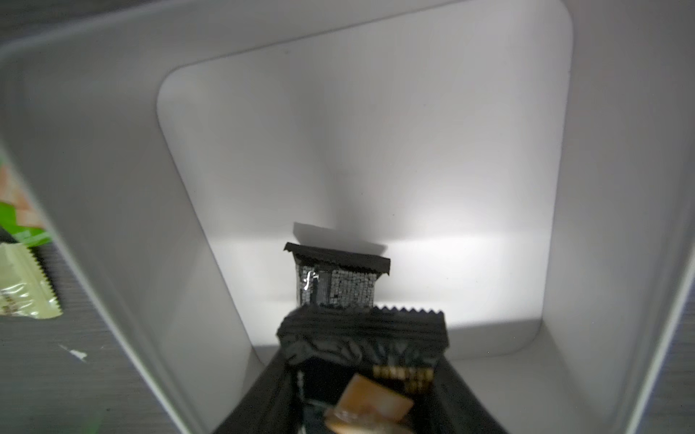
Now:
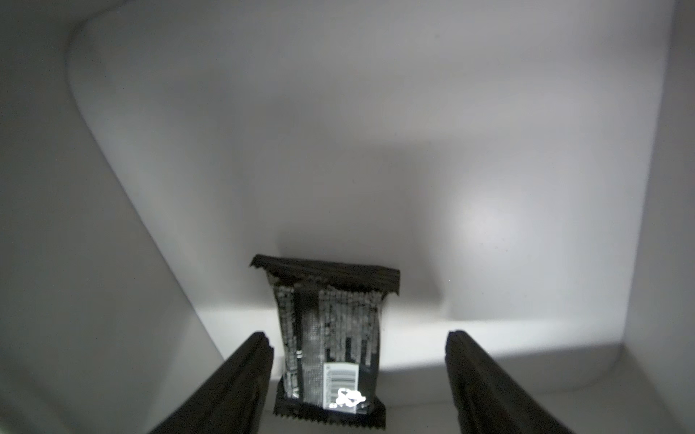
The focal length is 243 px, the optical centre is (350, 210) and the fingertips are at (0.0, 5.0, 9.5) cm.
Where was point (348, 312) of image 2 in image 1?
[352, 287]
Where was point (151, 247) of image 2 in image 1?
[200, 236]
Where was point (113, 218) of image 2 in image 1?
[180, 212]
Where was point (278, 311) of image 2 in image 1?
[300, 284]
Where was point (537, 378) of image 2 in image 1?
[481, 344]
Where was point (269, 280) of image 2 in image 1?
[295, 261]
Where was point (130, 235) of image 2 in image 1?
[188, 226]
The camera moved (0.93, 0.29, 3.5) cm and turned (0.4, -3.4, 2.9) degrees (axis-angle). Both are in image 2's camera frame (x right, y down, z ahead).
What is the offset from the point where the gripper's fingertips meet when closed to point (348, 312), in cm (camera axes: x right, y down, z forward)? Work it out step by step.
Same point in image 1: (352, 287)
Lens distortion: small
With the camera's turn undone = (352, 287) rotated by (-0.4, 3.4, -2.9) degrees = (370, 289)
Shift in y = 289 - 312 = -23 px
Pixels from centre = 289 - 210 = 79 px
Depth = (focal length · move down - pixels from centre · move ahead) / shift = (243 · 0.29 - 79 · 3.5) / (-23) = (70.47 - 276.5) / (-23) = -206.03 / (-23) = 9.0 cm
Right of the camera ≈ -0.1 cm
Down from the camera ≈ 3.5 cm
Offset = (right, down, depth) - fingertips = (-0.1, 3.5, 9.0) - (0.0, 5.0, 9.5) = (-0.1, -1.5, -0.5) cm
If I closed now, would that point be between the fingertips? maybe
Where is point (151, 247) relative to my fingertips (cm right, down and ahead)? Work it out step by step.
Same point in image 1: (200, 236)
Lens distortion: small
With the camera's turn undone = (200, 236) rotated by (-0.4, 3.4, -2.9) degrees = (221, 244)
Shift in x = 221 - 151 = 70 px
Pixels from centre = 221 - 350 = -129 px
Depth = (focal length · move right - pixels from centre · move ahead) / shift = (243 · 0.93 - (-129) · 3.5) / 70 = (225.99 - (-451.5)) / 70 = 677.49 / 70 = 9.7 cm
Right of the camera = (x - centre x) · depth / focal length = (151 - 350) · 9.7 / 243 = -7.9 cm
Down from the camera = (y - centre y) · depth / focal length = (247 - 210) · 9.7 / 243 = 1.5 cm
Offset = (right, down, depth) - fingertips = (-7.9, 1.5, 9.7) - (0.0, 5.0, 9.5) = (-7.9, -3.5, 0.2) cm
If I closed now, would that point be between the fingertips? no
